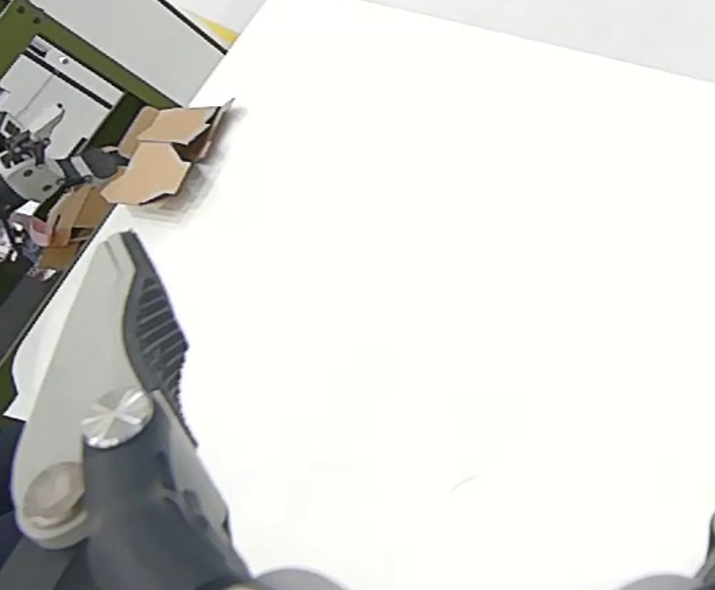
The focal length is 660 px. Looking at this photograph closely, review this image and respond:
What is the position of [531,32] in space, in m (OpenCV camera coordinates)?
(0.428, -0.679, 1.555)

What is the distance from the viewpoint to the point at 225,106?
2.558 feet

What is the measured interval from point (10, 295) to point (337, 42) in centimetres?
102.9

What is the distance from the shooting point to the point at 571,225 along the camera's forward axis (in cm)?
41.3

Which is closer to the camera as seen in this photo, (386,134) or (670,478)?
(670,478)

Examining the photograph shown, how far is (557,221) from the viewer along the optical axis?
422 mm

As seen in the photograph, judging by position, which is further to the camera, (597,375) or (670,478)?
(597,375)

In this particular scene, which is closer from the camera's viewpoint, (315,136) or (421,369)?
(421,369)

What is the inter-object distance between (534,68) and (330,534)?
370mm

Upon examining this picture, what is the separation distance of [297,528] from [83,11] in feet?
5.616

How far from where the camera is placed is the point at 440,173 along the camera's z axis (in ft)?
1.698

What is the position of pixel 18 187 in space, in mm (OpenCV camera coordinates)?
(-412, -137, 873)

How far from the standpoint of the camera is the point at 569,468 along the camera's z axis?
1.184 ft

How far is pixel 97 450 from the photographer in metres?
0.089

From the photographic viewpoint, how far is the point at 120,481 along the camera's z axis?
8.4 centimetres

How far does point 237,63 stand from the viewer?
0.854 meters

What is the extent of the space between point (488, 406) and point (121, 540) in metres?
0.353
